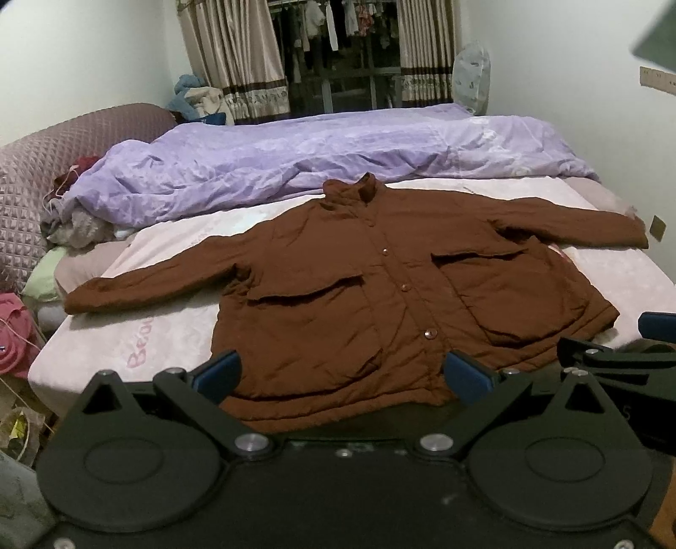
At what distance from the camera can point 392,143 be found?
0.96 meters

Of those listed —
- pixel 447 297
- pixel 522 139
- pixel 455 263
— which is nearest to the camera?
pixel 447 297

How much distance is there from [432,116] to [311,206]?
1.42 metres

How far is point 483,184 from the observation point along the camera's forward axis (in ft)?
2.61

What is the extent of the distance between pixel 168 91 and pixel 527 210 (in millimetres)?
3035

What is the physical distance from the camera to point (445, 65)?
2.29m

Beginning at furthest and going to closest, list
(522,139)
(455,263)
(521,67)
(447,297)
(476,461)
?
(521,67), (522,139), (455,263), (447,297), (476,461)

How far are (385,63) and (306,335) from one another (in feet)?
13.03

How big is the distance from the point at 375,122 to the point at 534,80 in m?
1.25

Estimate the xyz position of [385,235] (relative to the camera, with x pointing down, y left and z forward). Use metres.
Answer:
(-0.076, -0.073, 0.591)

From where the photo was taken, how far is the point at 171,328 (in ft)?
1.49

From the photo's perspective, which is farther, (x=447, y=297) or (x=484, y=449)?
(x=447, y=297)

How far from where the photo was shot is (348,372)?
0.32 meters

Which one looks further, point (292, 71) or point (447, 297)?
point (292, 71)

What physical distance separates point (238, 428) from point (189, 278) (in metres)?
0.50

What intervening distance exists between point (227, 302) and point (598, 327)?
1.766 feet

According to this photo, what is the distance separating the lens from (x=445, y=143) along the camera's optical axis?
3.110 feet

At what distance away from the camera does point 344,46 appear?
109.47 inches

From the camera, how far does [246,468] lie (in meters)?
0.05

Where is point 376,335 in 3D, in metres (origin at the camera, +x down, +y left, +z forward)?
(0.069, -0.035, 0.368)

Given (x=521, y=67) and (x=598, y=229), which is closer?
(x=598, y=229)

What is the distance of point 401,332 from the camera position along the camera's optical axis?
14.56 inches

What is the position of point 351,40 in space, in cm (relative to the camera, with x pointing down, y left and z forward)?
(-255.7, -5.4, 273.5)
